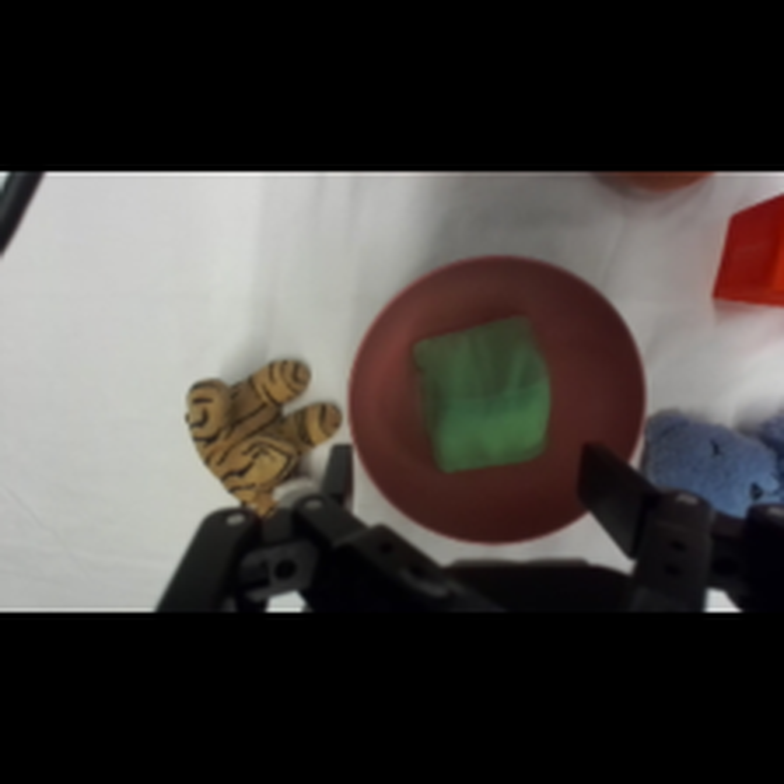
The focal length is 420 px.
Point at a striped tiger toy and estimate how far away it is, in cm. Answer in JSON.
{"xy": [260, 425], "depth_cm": 29.1}
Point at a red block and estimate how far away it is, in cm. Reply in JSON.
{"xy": [754, 250], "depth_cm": 26.4}
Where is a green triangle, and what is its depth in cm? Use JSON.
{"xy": [484, 397], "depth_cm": 26.6}
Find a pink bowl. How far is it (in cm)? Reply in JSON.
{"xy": [393, 358], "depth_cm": 28.6}
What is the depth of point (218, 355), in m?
0.32
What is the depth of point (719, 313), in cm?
29.7
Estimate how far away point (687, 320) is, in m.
0.30
